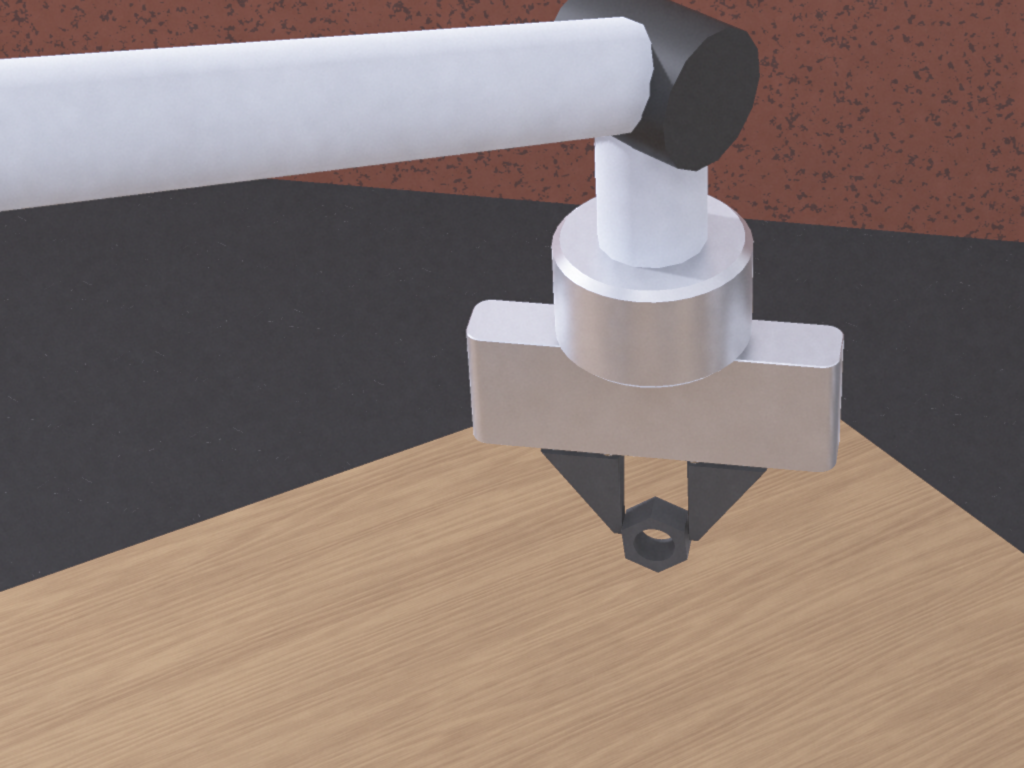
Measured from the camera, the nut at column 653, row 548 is 103.6 cm away.
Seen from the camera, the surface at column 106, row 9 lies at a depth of 307.0 cm.
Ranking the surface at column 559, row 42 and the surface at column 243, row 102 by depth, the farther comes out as the surface at column 559, row 42.
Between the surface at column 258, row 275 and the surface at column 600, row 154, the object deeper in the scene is the surface at column 258, row 275.
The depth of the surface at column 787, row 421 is 96.5 cm.
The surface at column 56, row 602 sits 137.2 cm from the camera.
